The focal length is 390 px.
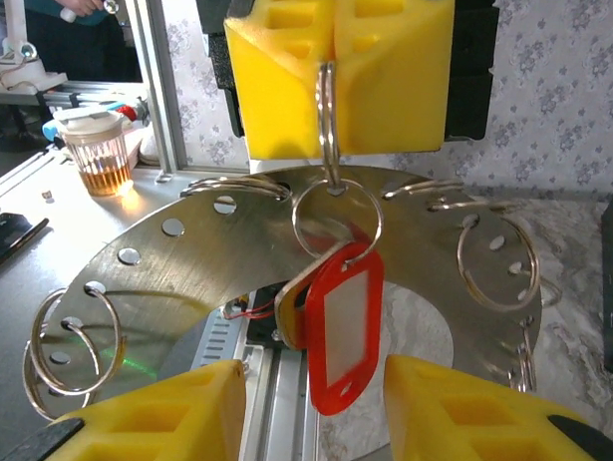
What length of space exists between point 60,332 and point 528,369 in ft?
0.55

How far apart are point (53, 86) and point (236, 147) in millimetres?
728

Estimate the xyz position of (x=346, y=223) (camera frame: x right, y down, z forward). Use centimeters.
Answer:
(1.2, -0.2, 11.7)

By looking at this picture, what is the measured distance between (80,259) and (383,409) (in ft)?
1.42

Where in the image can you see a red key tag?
[344,328]

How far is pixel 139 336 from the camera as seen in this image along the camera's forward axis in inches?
5.11

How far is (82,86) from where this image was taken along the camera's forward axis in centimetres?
110.0

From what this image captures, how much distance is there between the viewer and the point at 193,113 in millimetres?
699

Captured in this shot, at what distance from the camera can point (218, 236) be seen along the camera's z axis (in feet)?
0.39

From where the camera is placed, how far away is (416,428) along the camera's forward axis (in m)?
0.07

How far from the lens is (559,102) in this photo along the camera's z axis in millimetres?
648

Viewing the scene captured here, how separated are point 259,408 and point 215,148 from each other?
50.8 cm

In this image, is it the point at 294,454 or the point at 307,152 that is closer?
the point at 307,152

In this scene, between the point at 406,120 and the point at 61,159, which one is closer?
the point at 406,120

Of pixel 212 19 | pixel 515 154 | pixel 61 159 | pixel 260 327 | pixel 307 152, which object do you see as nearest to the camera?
pixel 307 152

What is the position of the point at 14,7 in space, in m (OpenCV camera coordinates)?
(-0.738, -0.563, 0.982)

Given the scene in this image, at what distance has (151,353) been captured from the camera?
0.13m

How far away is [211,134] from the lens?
2.356 ft
